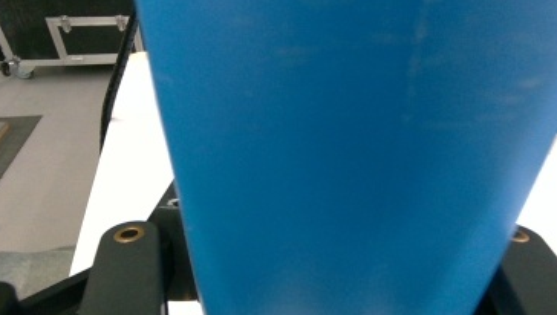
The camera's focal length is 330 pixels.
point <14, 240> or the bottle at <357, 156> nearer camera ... The bottle at <357, 156>.
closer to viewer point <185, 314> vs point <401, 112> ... Point <401, 112>.
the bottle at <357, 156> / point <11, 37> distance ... 229.0 cm.
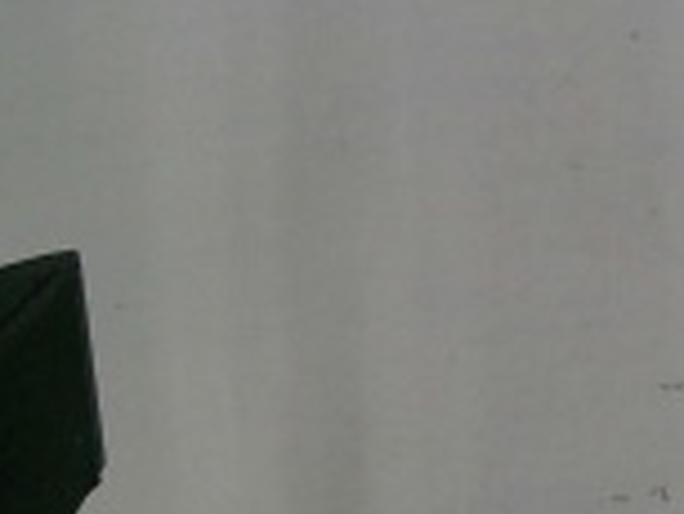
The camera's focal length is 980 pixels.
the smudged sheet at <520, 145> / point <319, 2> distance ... 6.1 cm.
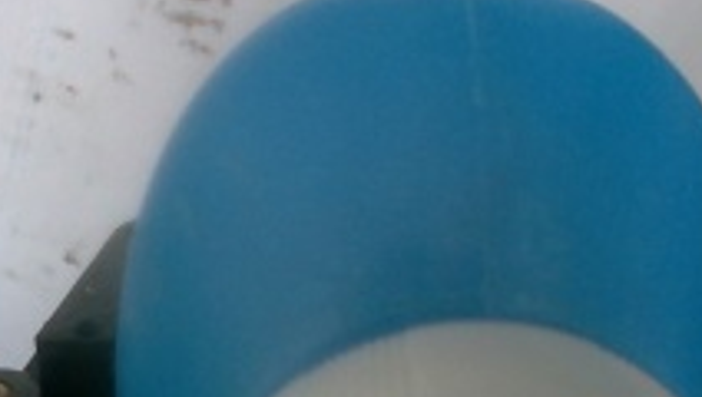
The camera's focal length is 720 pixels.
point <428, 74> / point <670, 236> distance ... 3.2 cm.
